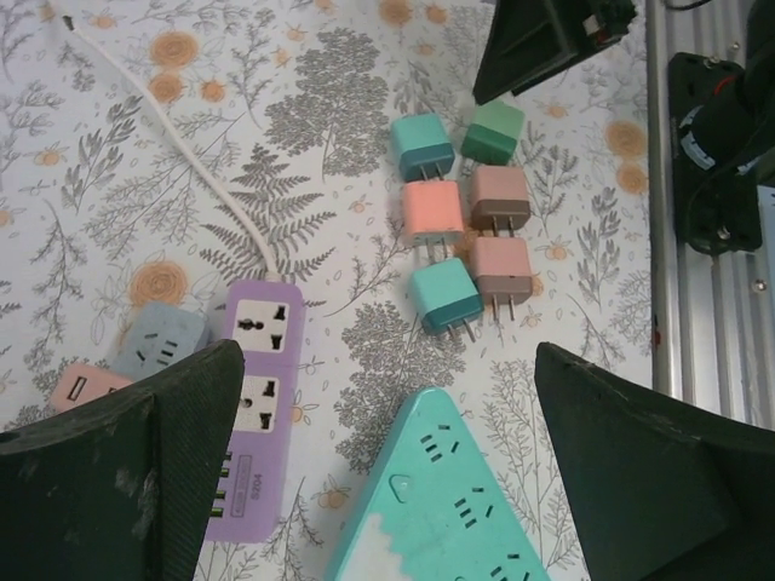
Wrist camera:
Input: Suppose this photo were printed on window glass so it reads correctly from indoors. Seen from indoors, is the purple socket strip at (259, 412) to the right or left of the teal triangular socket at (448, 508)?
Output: left
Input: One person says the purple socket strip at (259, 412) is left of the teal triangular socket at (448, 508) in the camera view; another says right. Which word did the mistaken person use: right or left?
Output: right
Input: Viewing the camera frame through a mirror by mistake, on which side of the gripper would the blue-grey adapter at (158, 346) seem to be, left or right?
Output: right
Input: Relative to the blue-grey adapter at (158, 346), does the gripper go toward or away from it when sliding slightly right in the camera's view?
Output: away from
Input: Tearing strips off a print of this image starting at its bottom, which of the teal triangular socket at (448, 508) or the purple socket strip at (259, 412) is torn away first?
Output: the teal triangular socket
